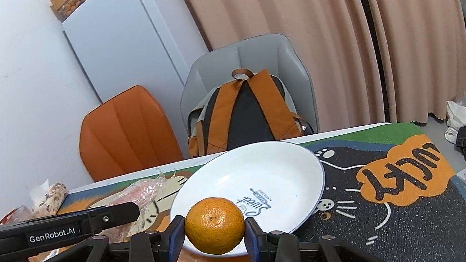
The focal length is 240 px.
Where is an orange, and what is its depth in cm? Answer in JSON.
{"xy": [215, 222], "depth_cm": 12.7}
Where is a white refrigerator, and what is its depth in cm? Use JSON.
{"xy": [136, 33], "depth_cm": 91.9}
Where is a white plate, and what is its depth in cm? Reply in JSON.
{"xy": [274, 181], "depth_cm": 33.1}
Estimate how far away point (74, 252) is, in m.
0.074
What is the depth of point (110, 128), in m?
1.065
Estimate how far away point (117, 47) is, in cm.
96.7
